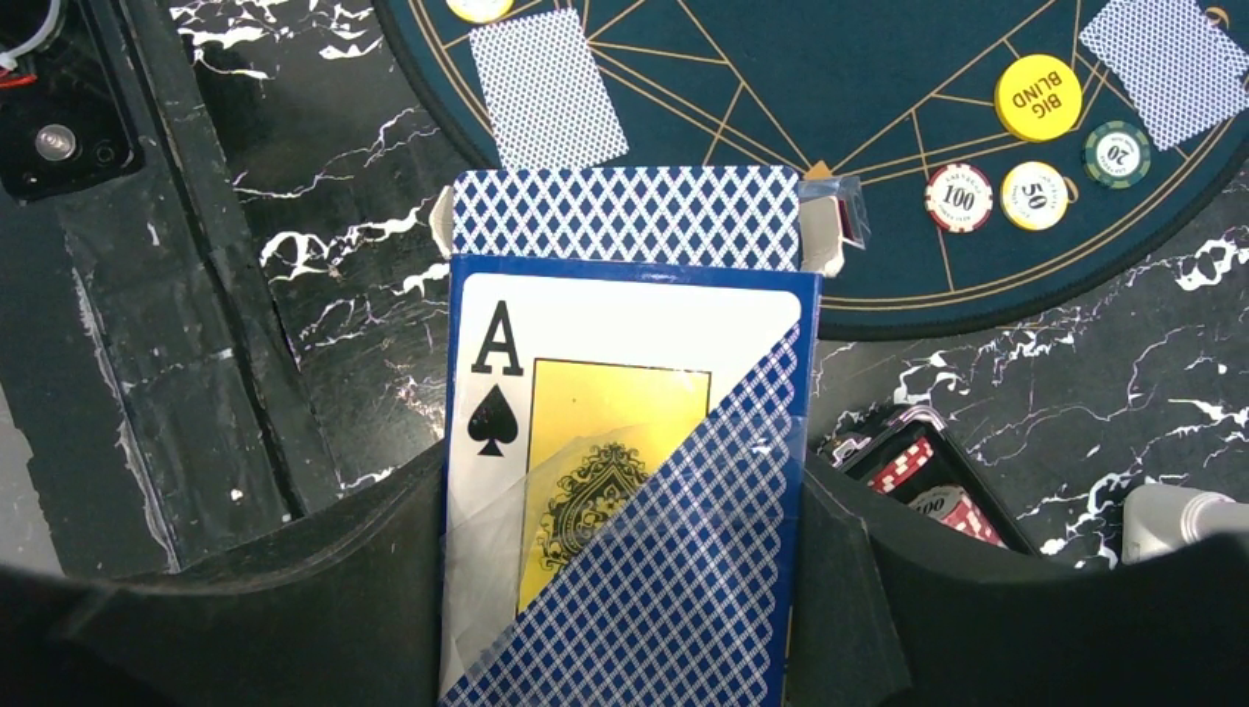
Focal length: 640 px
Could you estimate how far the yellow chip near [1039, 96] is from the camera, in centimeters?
Estimated at 37.0cm.
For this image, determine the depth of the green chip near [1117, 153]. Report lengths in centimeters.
Its depth is about 37.3cm.
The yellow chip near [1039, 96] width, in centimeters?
Close to 5.1cm.
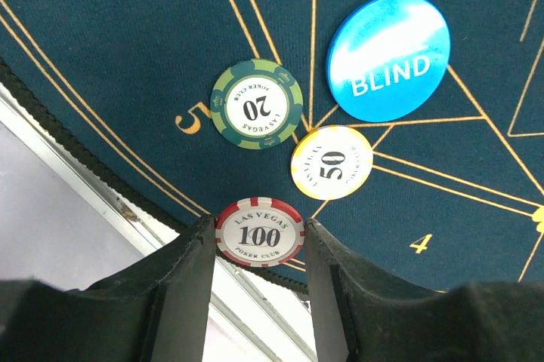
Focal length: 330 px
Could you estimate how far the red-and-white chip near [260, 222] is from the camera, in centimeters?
Estimated at 14.1cm.
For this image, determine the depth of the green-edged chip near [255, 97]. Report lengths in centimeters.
Its depth is about 13.9cm.
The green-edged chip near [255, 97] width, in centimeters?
Close to 3.9cm.
